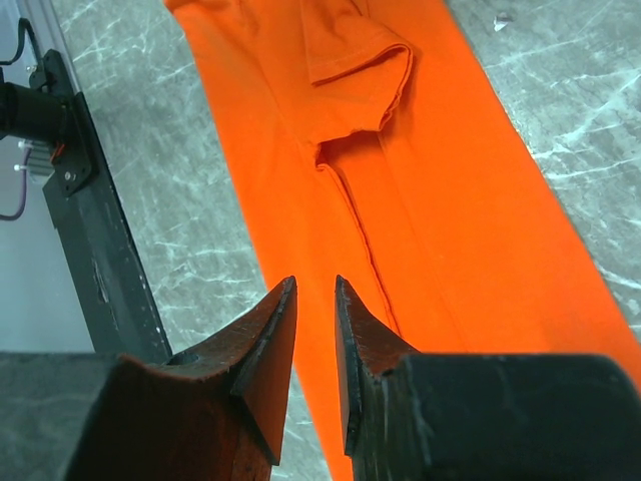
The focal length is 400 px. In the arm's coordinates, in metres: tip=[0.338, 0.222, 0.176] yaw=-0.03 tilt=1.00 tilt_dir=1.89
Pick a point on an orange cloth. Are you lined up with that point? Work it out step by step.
Orange cloth: pixel (384, 170)
Going straight down, the gripper lands at: (424, 270)
Offset right in the picture: about -0.029 m
Offset up in the picture: about 0.076 m
Picture right, in the arm's axes = (cos(yaw), sin(yaw)) = (cos(-0.03), sin(-0.03)) = (1.000, -0.030)
Picture up, in the arm's axes = (-sin(yaw), cos(yaw)) = (0.030, 1.000)
Move = offset right * picture right + offset up * picture up = -0.029 * (1.000, -0.030) + 0.076 * (0.030, 1.000) = (-0.027, 0.077) m
New position = tip + move = (0.338, 0.222) + (-0.027, 0.077) = (0.311, 0.299) m
Length of the move = sqrt((-0.027)^2 + 0.077^2) = 0.082 m
Lined up (within 0.02 m)? 0.082 >= 0.02, so no
